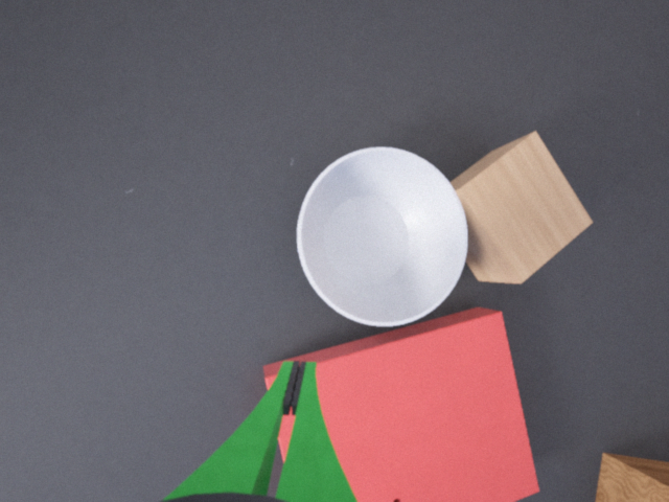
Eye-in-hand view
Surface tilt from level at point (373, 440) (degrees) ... 0
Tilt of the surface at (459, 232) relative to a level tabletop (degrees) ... 80
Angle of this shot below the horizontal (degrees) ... 77
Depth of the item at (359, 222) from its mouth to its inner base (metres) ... 0.030
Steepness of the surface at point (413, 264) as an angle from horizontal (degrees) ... 47
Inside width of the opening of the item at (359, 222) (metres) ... 0.079
